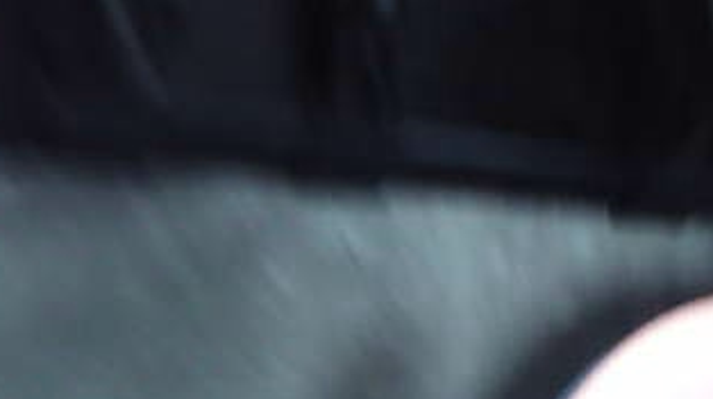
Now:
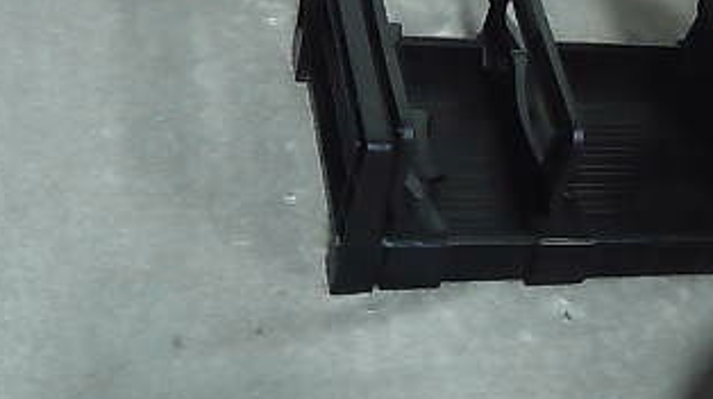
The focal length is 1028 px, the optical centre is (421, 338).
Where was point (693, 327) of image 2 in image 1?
[525, 288]
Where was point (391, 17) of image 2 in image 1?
out of view
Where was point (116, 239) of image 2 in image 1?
out of view
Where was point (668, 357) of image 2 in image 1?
[481, 330]
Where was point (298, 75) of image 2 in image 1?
out of view
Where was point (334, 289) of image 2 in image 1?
out of view
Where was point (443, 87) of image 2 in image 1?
out of view
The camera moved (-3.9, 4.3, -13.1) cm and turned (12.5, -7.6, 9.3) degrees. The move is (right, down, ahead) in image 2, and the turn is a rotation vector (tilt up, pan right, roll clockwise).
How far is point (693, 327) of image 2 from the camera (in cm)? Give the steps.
Same point in image 1: (525, 288)
Lens distortion: small
With the camera's turn undone = (525, 288) rotated by (-12.5, 7.6, -9.3) degrees = (676, 486)
Shift in y = 486 - 327 = 159 px
Pixels from centre = 486 - 338 = 148 px
Depth = (focal length × move down - pixels from centre × move ahead) / shift = (1028 × 4.3 - 148 × (-13.1)) / 159 = (4420.4 - (-1938.8)) / 159 = 6359.2 / 159 = 40.0 cm
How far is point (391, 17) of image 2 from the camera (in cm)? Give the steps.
Same point in image 1: out of view, so can't triangulate
Depth ≈ 45.6 cm
